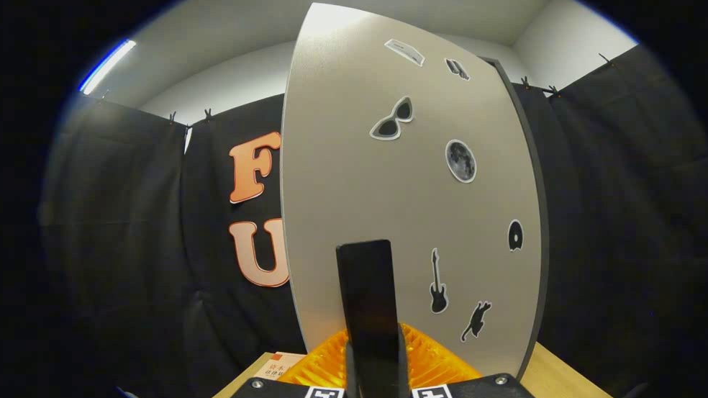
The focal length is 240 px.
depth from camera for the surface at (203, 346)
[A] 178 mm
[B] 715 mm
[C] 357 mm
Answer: B
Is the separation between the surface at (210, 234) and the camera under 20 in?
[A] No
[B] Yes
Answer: A
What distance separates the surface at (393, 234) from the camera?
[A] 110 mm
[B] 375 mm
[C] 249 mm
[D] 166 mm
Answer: D
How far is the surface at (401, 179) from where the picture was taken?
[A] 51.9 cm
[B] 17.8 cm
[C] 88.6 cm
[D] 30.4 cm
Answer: B
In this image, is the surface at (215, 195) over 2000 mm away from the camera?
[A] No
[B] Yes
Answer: A
